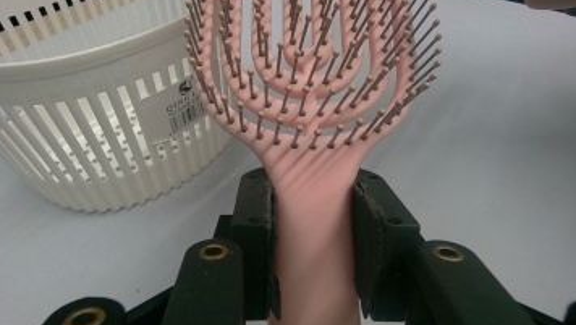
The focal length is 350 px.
Prompt: how far away is the brush near (x=316, y=84) from the camera in this shot
Answer in cm. Number only.
Response: 8.6

Prompt: Give me the depth of pixel (x=489, y=164). Answer in cm. Number only.
Response: 24.6

Prompt: Who is nearer to the camera, pixel (x=175, y=157) or pixel (x=385, y=316)?
Response: pixel (x=385, y=316)

